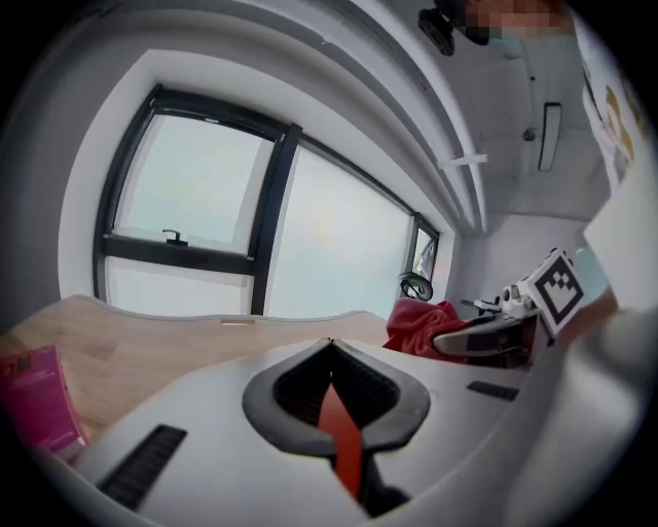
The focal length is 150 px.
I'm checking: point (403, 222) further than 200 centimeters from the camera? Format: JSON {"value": false}
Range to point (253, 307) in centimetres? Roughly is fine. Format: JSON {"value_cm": 80}
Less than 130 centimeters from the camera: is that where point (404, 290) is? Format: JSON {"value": true}
